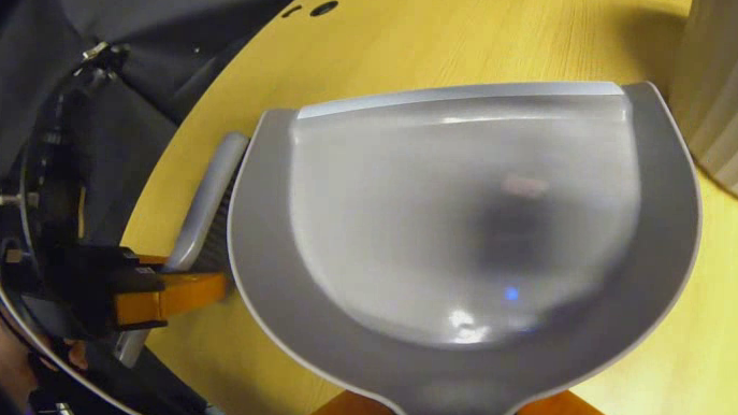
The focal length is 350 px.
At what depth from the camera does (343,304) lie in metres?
0.159

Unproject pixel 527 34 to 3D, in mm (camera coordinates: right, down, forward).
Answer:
(143, -194, 270)

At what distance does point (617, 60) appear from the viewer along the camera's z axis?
21.9 centimetres

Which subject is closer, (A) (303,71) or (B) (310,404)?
(B) (310,404)

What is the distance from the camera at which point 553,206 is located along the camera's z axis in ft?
0.456

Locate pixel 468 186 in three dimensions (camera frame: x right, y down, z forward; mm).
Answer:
(47, -11, 157)

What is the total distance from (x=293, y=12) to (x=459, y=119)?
1.642 ft

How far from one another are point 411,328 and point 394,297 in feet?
0.060

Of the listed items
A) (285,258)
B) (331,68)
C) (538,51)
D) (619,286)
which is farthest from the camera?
(331,68)

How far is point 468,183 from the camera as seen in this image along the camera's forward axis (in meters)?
0.157

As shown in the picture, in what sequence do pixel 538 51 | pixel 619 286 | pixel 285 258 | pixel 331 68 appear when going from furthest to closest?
pixel 331 68 → pixel 538 51 → pixel 285 258 → pixel 619 286

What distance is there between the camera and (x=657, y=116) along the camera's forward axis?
116 millimetres

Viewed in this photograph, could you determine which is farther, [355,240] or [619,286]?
[355,240]

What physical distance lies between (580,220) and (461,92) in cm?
9.1

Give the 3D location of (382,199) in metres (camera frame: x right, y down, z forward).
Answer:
(0.007, -0.004, 0.170)

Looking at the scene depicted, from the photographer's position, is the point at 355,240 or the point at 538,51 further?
the point at 538,51

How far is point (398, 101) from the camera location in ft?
0.555

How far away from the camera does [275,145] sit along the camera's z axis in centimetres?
18.6

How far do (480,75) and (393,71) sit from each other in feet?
0.283

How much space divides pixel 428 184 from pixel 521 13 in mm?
286

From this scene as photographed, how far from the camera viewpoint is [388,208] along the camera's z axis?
0.552 ft

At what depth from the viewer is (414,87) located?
0.286 meters

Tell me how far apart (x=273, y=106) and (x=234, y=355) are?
28.9 centimetres
